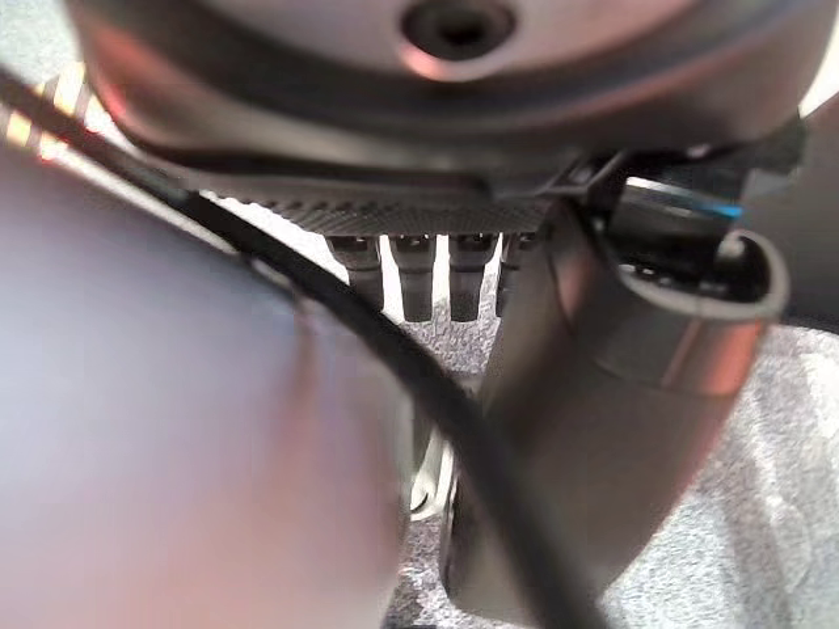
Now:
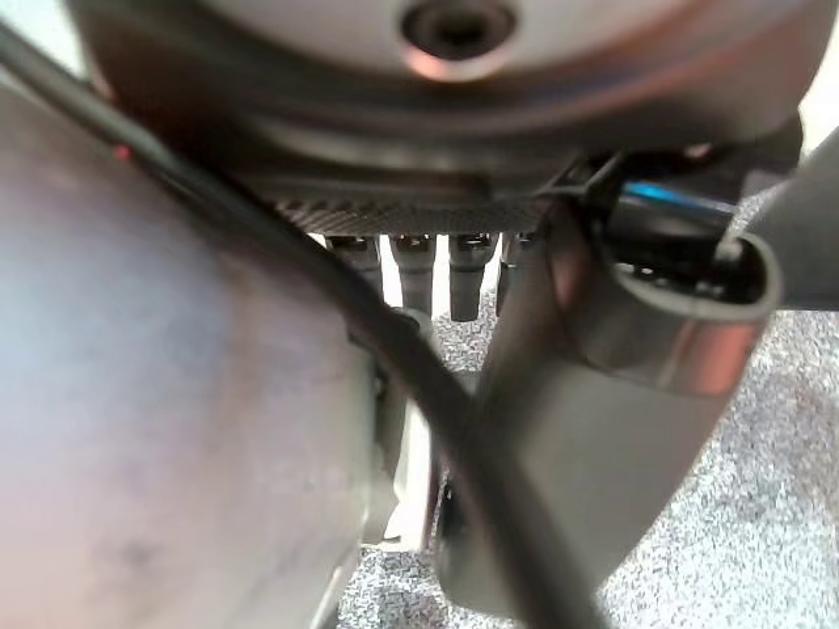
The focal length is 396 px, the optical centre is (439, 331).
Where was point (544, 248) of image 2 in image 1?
on the gripper
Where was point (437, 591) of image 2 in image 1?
[407, 569]
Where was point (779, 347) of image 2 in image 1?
hidden
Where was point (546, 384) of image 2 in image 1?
on the gripper
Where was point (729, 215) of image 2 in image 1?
on the gripper
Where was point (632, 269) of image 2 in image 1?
on the gripper
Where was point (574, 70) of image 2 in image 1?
on the gripper
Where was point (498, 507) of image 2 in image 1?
on the gripper
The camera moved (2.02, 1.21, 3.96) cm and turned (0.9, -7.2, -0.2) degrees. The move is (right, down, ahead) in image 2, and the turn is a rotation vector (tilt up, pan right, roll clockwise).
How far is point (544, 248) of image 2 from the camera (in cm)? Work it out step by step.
Same point in image 1: it moves with the camera, so can't triangulate
Estimated depth ≈ 5.9 cm
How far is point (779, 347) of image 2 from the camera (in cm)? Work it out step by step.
Same point in image 1: hidden, so can't triangulate
Estimated depth ≈ 40.3 cm
